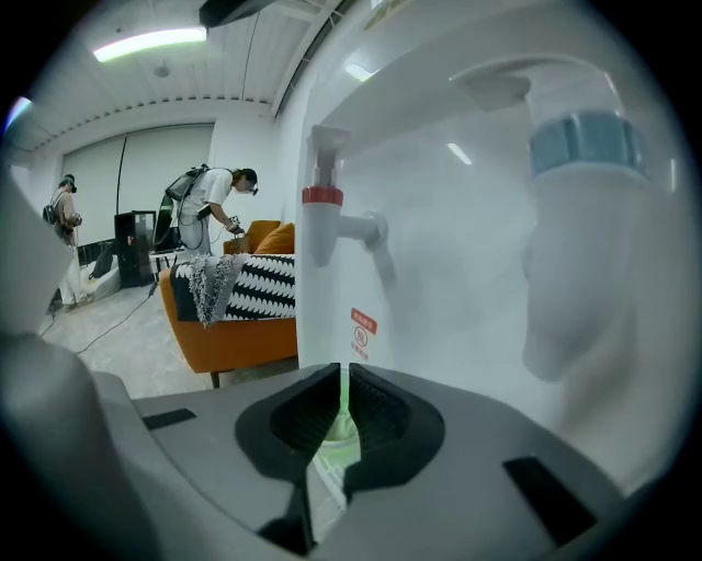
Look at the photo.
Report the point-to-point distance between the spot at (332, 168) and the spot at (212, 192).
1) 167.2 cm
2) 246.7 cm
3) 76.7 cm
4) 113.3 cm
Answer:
1)
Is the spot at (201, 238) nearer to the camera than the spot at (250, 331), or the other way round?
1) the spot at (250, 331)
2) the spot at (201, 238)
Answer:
1)
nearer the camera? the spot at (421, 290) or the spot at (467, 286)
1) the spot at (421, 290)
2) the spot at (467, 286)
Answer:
2)
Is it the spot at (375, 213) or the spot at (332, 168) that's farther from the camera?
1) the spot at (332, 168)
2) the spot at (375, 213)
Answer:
2)
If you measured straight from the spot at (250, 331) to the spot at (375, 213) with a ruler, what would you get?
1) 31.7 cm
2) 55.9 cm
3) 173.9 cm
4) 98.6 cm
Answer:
2)
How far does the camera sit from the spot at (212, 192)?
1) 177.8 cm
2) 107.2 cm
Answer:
2)
